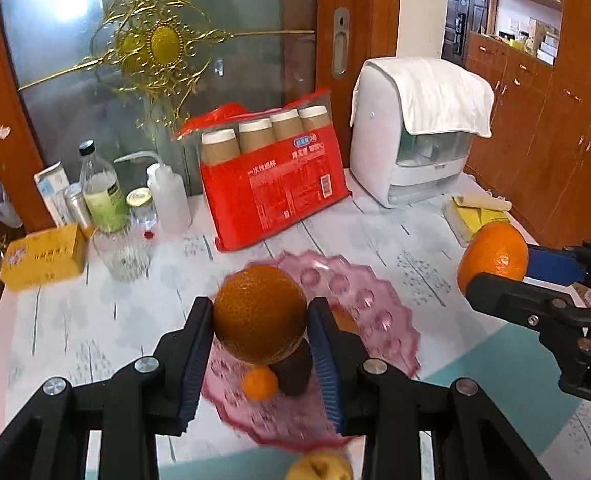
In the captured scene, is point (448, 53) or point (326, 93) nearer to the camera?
point (326, 93)

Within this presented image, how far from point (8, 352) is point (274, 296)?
0.55 metres

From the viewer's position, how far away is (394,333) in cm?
38.5

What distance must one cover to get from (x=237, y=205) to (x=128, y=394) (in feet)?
1.45

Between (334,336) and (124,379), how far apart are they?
0.06 metres

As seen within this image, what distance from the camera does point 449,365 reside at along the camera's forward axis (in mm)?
400

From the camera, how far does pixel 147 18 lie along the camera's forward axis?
1.316 ft

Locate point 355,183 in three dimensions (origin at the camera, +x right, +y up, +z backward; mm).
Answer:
(139, 128, -705)

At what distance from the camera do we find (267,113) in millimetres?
508

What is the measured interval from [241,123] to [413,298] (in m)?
0.40

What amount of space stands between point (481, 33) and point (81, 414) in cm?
252.9

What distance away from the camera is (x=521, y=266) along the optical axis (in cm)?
13.0

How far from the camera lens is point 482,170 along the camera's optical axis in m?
2.01

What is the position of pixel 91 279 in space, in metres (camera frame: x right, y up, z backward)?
(-0.360, -0.075, -0.471)

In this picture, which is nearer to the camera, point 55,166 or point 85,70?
point 85,70

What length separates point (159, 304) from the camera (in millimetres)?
451

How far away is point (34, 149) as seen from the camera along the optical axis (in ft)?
1.45

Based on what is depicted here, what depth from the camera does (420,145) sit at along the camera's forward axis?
0.55 metres

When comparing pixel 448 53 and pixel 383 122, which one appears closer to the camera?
pixel 383 122

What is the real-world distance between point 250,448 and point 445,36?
3200 mm

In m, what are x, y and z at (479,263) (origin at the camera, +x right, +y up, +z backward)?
(0.090, -0.012, -0.134)

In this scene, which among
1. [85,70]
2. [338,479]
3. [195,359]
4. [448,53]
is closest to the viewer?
[195,359]

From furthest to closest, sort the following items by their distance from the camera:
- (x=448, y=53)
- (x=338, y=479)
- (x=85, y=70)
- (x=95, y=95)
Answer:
1. (x=448, y=53)
2. (x=95, y=95)
3. (x=85, y=70)
4. (x=338, y=479)
